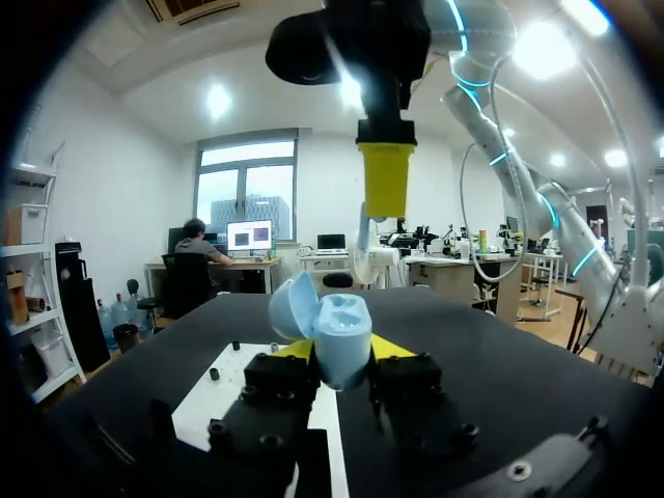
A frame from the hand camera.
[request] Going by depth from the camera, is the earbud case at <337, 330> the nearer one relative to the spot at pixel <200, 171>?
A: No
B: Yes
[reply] B
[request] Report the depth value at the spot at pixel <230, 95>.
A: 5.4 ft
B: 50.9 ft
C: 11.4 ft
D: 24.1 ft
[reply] A
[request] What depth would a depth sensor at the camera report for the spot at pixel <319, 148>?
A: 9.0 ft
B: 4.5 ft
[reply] A
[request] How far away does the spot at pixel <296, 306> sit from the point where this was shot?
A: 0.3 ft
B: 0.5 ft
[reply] A
